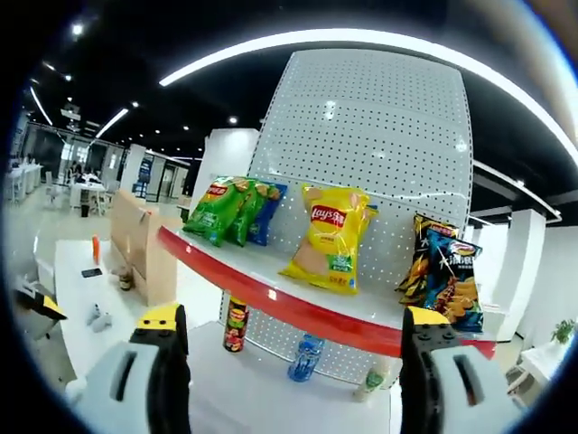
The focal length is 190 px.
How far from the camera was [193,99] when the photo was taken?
2.37 meters

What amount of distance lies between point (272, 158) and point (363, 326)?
541 mm

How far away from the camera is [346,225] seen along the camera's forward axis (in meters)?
0.30

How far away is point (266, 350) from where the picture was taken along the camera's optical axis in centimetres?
53.4

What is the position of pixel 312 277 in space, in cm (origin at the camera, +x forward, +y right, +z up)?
(28.9, 2.2, -9.4)

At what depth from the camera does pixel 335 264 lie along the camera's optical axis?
0.28 metres

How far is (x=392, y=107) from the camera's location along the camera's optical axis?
1.513 feet

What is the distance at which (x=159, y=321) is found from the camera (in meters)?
0.06

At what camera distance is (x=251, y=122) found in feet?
9.66

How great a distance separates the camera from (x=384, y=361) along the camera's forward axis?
0.36 metres

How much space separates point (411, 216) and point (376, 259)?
149 mm

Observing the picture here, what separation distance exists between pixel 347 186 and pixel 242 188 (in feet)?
0.90

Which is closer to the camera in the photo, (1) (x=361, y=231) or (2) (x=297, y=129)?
(1) (x=361, y=231)

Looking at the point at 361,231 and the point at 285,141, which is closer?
the point at 361,231

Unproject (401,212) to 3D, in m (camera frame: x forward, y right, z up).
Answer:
(0.448, 0.270, 0.014)

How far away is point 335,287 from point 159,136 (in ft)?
19.22

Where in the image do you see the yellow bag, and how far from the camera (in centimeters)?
(330, 240), 28.7 centimeters

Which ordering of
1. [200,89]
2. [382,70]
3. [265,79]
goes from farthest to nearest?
[200,89]
[265,79]
[382,70]
